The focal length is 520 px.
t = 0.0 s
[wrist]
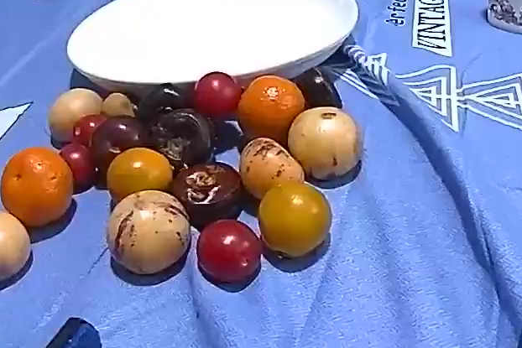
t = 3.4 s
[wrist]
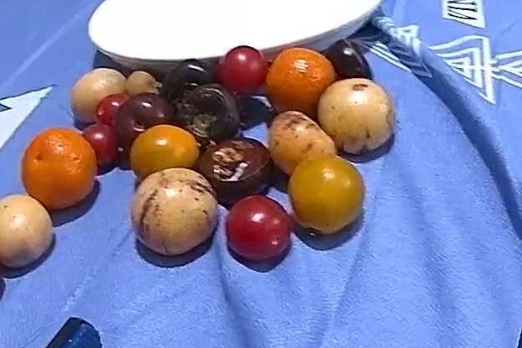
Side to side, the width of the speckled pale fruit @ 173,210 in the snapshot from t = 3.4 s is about 4 cm.
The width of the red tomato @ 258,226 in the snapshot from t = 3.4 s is 3 cm.
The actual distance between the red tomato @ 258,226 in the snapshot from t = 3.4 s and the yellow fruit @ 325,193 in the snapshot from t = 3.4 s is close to 3 cm.
